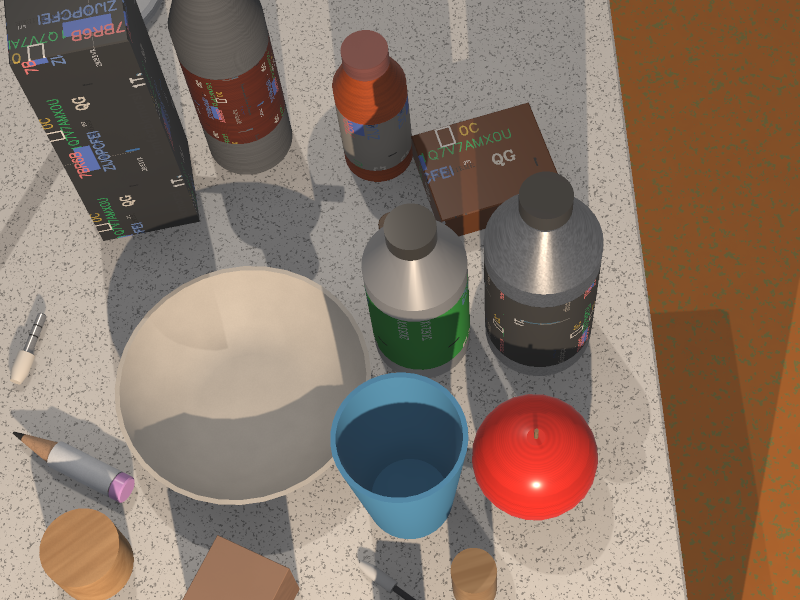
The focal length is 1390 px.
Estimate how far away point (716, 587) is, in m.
1.766
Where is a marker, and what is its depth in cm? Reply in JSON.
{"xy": [81, 467], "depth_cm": 86.8}
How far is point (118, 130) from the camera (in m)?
0.847
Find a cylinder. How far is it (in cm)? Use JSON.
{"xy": [474, 575], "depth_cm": 79.9}
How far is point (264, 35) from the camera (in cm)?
87.0
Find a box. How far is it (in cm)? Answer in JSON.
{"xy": [479, 165], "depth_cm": 93.3}
